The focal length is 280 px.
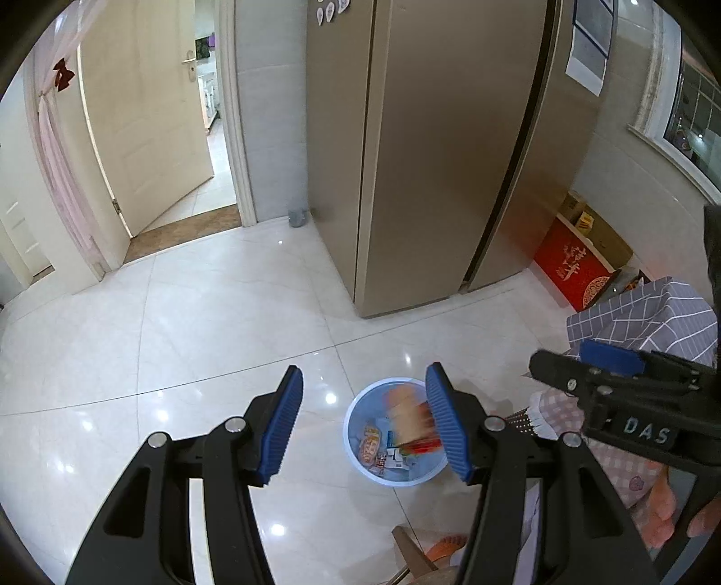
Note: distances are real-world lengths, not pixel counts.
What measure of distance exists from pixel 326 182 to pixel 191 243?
79.8 centimetres

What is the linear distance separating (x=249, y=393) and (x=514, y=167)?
3.551 ft

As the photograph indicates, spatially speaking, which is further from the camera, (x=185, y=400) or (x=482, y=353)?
(x=482, y=353)

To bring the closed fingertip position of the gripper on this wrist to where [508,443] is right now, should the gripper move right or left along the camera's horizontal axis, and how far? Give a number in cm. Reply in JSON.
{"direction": "right", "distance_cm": 4.2}

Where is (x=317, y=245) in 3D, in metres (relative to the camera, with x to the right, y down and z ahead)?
(-0.208, -0.246, 1.234)

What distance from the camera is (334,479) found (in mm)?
649

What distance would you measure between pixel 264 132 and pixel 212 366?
0.983 metres

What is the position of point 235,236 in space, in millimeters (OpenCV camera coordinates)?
(-634, -317, 1248)

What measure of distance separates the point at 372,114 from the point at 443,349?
0.778m

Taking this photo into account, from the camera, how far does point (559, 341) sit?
1.001 meters

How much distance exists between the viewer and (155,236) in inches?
48.47

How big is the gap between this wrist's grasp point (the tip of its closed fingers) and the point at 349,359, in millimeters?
786

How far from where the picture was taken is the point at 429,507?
1.988ft

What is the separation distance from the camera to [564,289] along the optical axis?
1158mm

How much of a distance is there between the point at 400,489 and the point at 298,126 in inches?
55.75

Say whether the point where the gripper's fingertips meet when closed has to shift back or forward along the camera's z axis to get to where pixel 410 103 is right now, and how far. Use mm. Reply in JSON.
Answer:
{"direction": "forward", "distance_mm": 316}

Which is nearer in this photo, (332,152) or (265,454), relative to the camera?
(265,454)

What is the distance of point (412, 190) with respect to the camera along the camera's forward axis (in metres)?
0.626

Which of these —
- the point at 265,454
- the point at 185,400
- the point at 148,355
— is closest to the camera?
the point at 265,454

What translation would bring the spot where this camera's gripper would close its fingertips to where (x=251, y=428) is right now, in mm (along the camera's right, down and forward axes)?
(-35, 5, -55)

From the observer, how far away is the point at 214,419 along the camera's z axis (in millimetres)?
711

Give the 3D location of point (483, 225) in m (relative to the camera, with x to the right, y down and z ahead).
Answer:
(0.394, -0.244, 0.822)

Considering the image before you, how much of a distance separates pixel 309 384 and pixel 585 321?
31.31 inches

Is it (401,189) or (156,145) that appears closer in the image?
(401,189)

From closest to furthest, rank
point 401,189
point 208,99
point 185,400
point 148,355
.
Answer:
point 401,189
point 185,400
point 148,355
point 208,99

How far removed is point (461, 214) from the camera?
75.1 cm

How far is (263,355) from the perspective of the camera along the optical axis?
0.874 m
